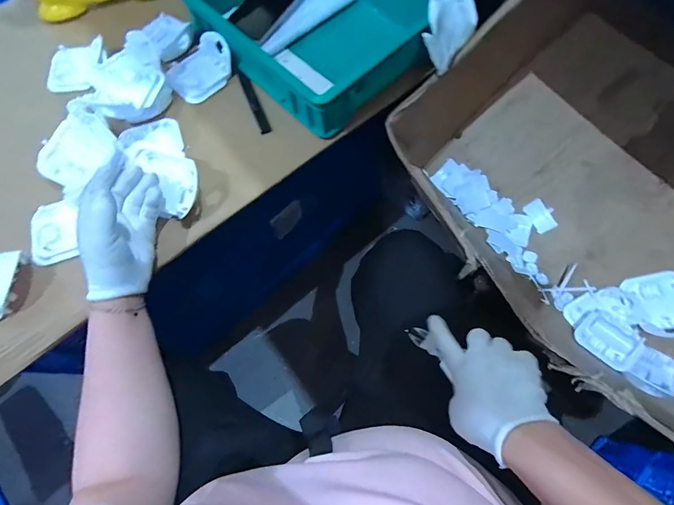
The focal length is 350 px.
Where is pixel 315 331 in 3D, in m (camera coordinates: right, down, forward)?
(-0.057, 0.210, 0.930)

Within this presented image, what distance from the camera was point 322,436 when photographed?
1.136 feet

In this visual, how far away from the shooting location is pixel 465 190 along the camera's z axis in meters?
0.721

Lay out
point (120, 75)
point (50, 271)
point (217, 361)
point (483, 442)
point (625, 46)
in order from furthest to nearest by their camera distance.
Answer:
point (217, 361)
point (625, 46)
point (120, 75)
point (50, 271)
point (483, 442)

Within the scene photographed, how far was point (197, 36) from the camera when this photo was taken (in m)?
0.563

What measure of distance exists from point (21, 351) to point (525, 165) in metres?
0.852

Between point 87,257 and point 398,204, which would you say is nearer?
point 87,257

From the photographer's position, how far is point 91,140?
0.476 m

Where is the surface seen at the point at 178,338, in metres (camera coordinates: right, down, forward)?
(-0.330, 0.180, 0.727)

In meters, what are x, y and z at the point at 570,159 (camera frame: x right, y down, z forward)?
(0.446, -0.178, 0.668)

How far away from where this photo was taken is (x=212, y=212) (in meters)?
0.472

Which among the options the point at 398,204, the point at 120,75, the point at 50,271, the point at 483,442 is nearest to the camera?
the point at 483,442

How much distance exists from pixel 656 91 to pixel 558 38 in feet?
0.607

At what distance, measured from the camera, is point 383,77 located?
0.490 m

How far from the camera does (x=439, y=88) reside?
2.188 ft

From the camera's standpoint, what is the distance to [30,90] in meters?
0.719

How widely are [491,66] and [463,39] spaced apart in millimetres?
217

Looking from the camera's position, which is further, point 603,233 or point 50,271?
point 603,233

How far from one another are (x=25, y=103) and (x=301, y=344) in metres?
0.810

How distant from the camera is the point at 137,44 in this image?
519 mm

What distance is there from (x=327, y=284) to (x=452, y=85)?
1.846 ft

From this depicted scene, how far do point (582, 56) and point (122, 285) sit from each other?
0.820 metres

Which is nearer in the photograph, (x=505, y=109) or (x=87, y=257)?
(x=87, y=257)
